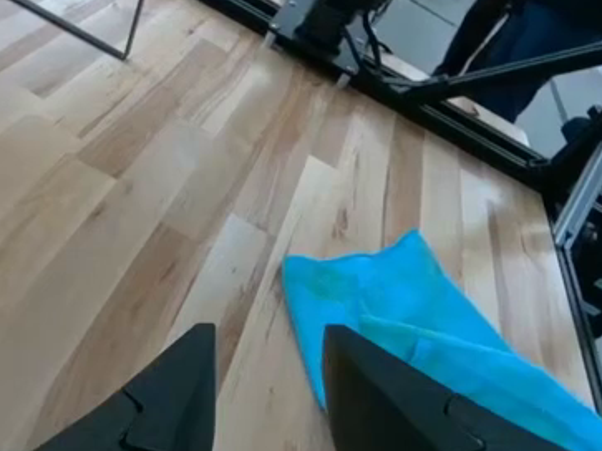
- Operator question: is the light blue cloth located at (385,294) on the right of the gripper? Return a boolean.
= true
- Along the gripper's forward direction, how far do the fingertips have left to the light blue cloth? Measure in millimeters.
= 302
